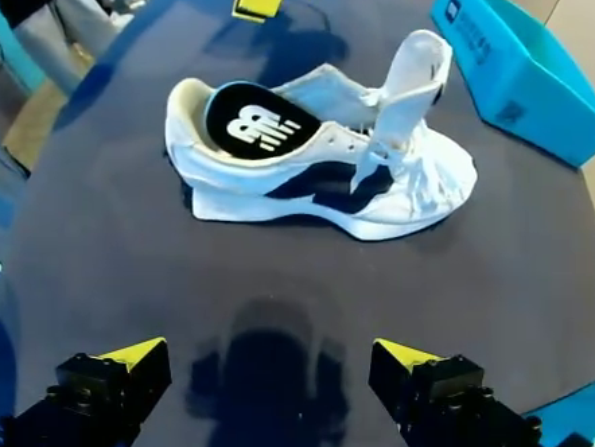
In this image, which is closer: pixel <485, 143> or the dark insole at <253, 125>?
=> dark insole at <253, 125>
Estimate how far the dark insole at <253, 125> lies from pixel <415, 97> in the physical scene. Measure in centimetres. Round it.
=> 12
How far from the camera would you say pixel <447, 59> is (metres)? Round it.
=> 0.13
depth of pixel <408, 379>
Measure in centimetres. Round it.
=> 7
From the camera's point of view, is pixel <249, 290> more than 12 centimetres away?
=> Yes
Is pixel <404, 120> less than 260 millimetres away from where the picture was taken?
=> Yes
